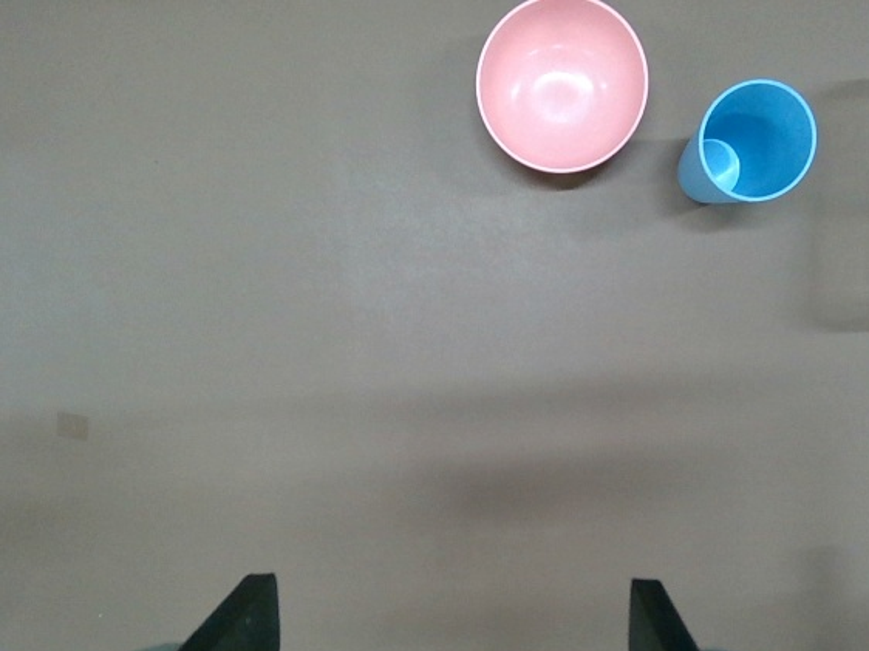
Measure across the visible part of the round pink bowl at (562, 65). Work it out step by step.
Real span ≈ 13.5 cm
Edges: (477, 86), (647, 86)
Span in the image = 647 - 477 = 170 px
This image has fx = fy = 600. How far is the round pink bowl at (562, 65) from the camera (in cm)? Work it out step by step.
Distance from the camera = focal length · real span / span in the image = 600 · 13.5 / 170 = 47.6 cm
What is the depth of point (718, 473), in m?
0.559
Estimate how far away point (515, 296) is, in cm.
54.1
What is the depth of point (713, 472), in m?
0.559
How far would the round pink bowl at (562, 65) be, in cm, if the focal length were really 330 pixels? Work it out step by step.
Distance from the camera = focal length · real span / span in the image = 330 · 13.5 / 170 = 26.2 cm
